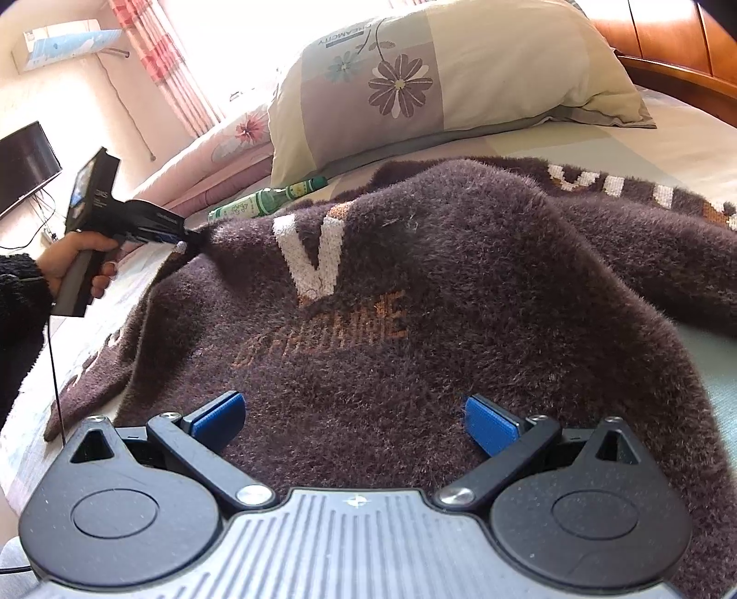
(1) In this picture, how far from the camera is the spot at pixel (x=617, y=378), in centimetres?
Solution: 10.9
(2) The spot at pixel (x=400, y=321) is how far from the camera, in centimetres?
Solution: 19.9
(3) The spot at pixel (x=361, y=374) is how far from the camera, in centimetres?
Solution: 18.8
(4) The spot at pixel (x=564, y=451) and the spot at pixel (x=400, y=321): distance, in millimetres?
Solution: 133
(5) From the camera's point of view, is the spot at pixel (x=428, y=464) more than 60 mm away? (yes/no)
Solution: Yes.
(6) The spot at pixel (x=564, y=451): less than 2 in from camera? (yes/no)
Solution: No.
